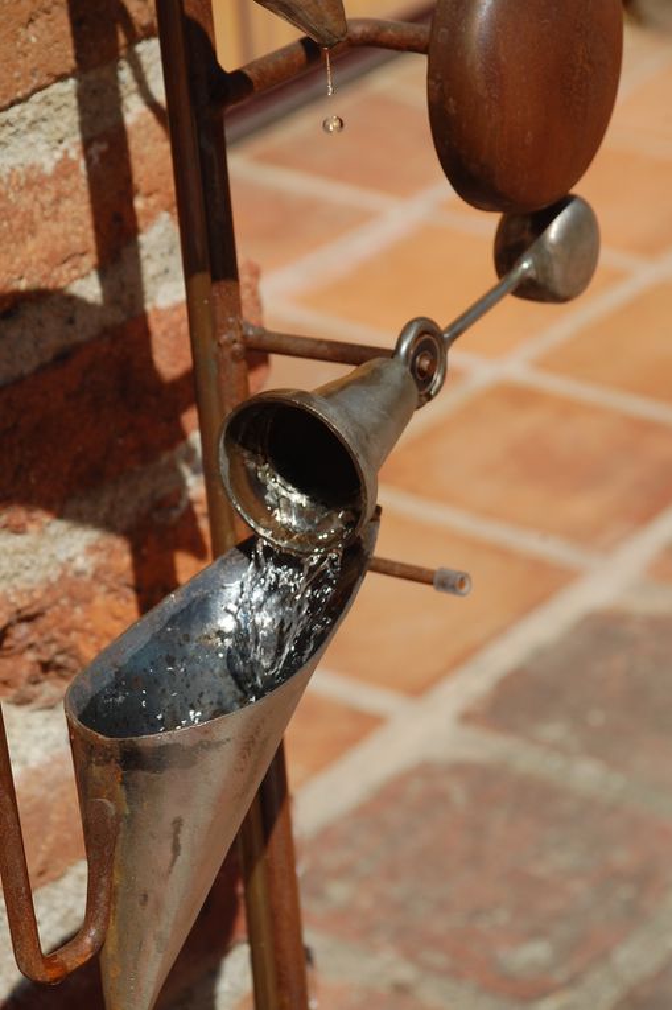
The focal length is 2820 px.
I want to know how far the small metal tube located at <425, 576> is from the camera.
1360mm.

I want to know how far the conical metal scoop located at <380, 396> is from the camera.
1233mm.

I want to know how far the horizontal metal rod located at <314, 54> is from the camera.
1311mm.

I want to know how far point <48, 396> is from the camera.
1410mm.

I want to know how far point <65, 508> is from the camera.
1445mm.

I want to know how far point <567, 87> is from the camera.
1307mm.

